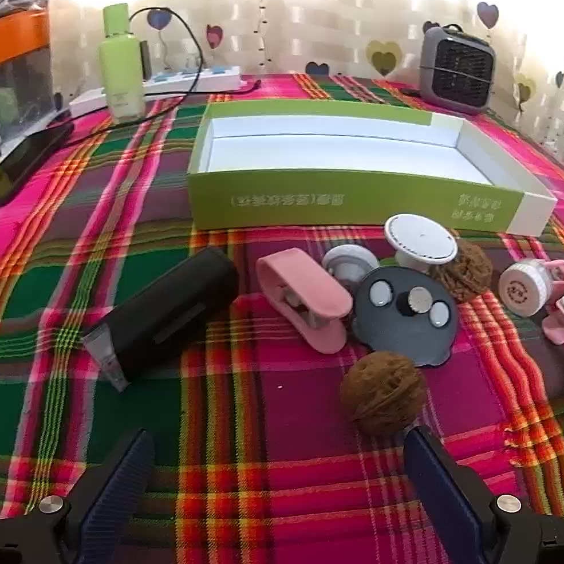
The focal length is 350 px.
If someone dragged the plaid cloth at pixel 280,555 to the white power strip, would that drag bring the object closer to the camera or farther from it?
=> farther
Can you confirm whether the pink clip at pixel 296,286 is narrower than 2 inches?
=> Yes
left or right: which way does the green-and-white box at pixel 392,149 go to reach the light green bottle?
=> left
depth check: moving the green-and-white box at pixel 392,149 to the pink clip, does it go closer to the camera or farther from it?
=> closer
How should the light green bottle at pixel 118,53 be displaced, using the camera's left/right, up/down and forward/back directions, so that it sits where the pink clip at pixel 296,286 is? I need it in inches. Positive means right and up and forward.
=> (+7.1, -11.3, -5.1)
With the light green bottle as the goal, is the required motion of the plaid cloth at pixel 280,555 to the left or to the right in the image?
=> left
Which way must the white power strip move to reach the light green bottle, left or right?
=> left
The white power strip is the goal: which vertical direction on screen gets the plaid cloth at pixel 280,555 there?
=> up
